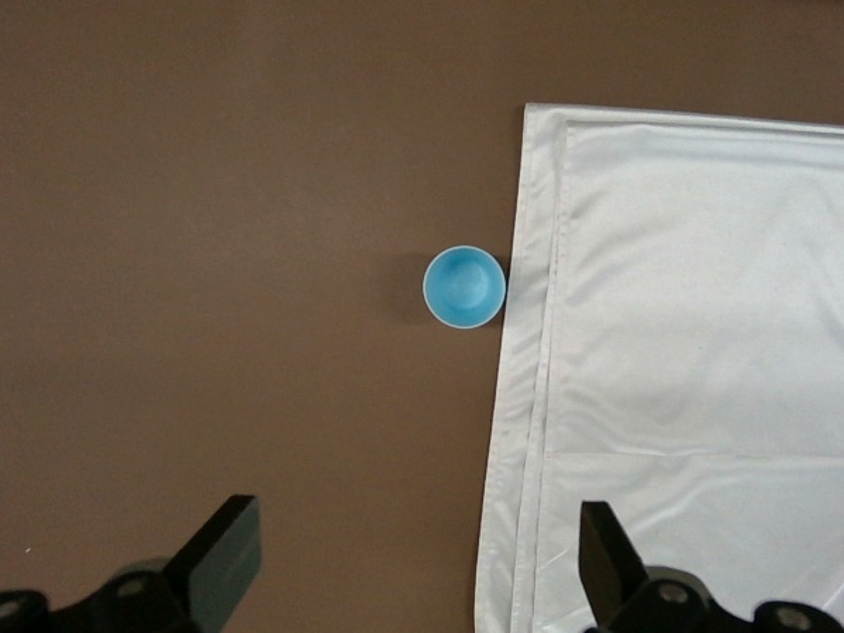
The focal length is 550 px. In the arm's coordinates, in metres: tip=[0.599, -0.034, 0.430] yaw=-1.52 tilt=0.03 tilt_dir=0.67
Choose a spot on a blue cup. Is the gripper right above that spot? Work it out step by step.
Blue cup: at (465, 288)
Where the gripper would land: (454, 352)
Gap right in the image ≈ 0.014 m
Gap up in the image ≈ 0.069 m
Image right, in the arm's axes = (cos(yaw), sin(yaw)) = (cos(-1.52), sin(-1.52)) = (0.051, -0.999)
Image up, in the arm's axes = (-sin(yaw), cos(yaw)) = (0.999, 0.051)
Move = gap right × image right + gap up × image up = 0.014 × (0.051, -0.999) + 0.069 × (0.999, 0.051) = (0.070, -0.010) m
Goal = tip + move = (0.599, -0.034) + (0.070, -0.010) = (0.669, -0.044) m
Length of the move = √(0.070² + (-0.010)²) = 0.071 m
Lined up (within 0.02 m)? 0.071 ≥ 0.02, so no
